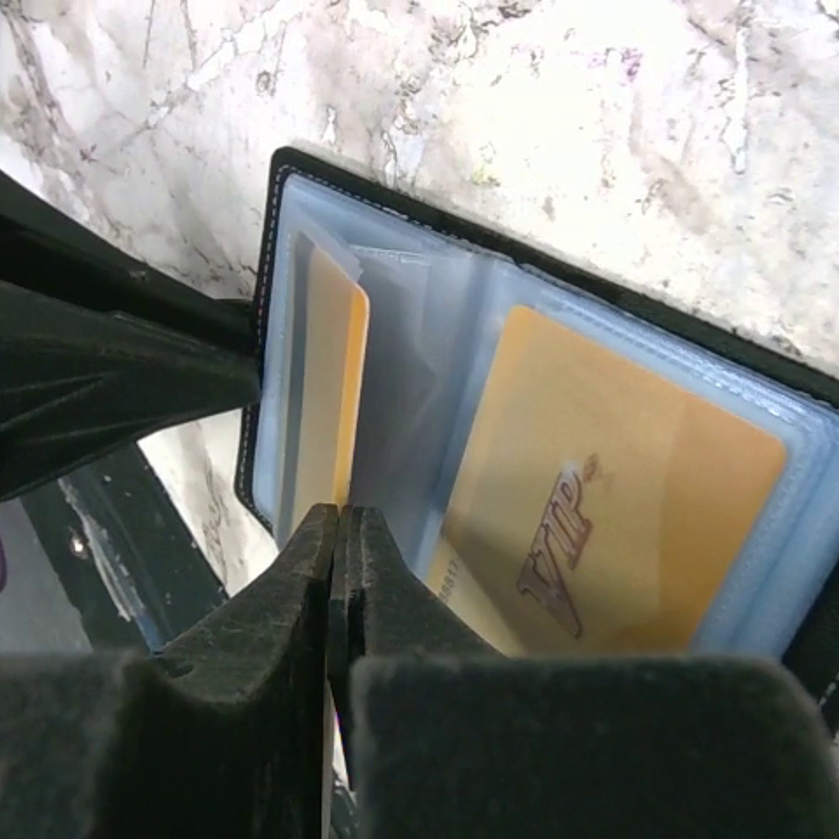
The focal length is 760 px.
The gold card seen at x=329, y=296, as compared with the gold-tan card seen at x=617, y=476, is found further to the left in the image.
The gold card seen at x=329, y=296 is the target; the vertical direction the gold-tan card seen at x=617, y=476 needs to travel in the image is up.
